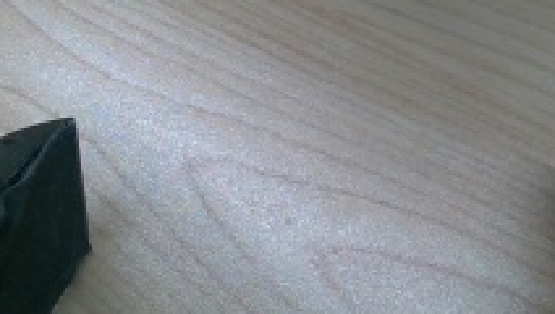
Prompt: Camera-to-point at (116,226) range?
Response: 4.0 in

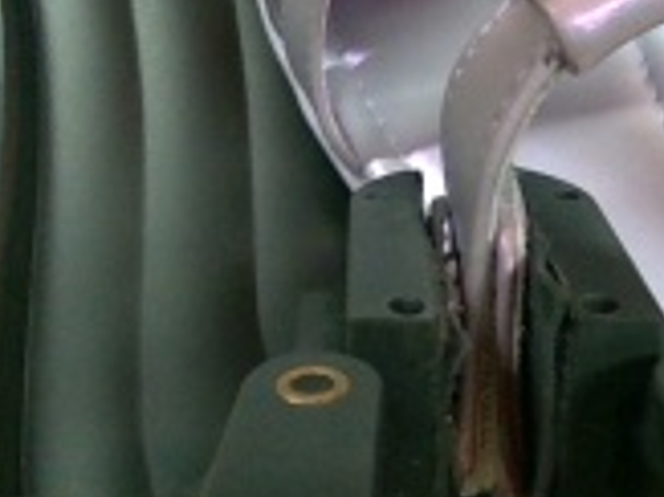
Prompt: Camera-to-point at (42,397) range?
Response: 5.6 in

